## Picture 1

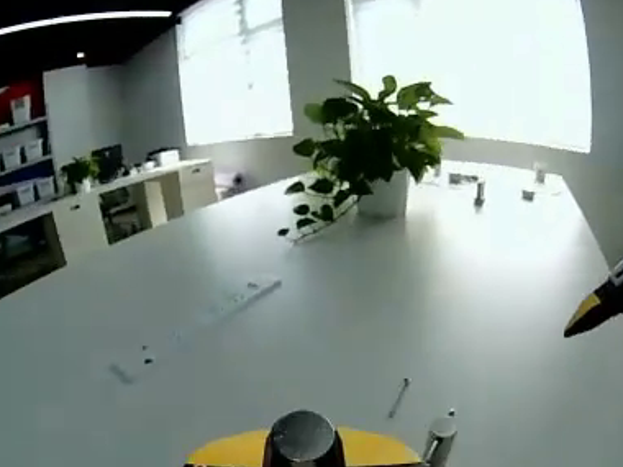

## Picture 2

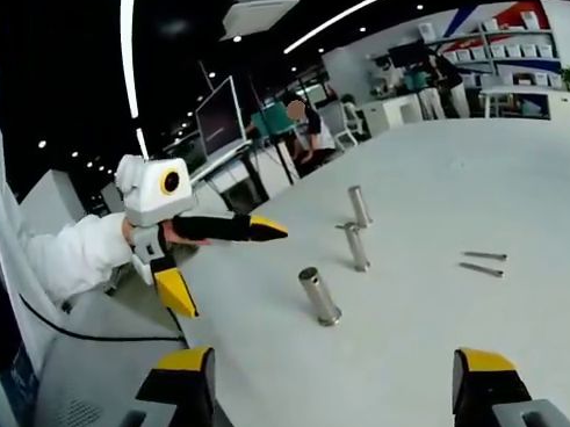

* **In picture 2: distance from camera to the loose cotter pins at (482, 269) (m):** 0.19
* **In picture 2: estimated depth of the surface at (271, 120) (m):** 1.90
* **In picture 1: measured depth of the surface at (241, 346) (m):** 0.41
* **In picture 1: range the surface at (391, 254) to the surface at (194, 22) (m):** 4.17
